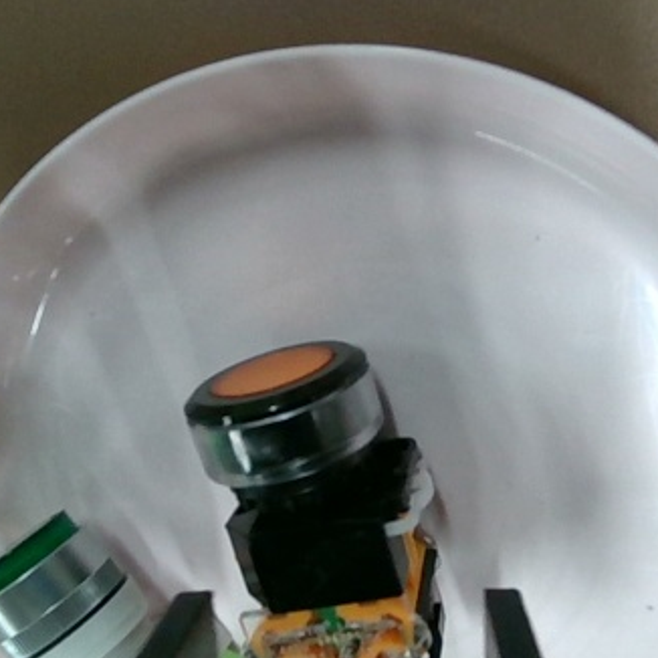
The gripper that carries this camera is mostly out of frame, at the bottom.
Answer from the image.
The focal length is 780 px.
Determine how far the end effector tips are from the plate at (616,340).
I estimate 0.081 m.
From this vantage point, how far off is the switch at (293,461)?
Roughly 0.134 m from the viewpoint.
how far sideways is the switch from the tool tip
Looks like 0.007 m left.
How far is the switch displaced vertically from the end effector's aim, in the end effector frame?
0.043 m up.
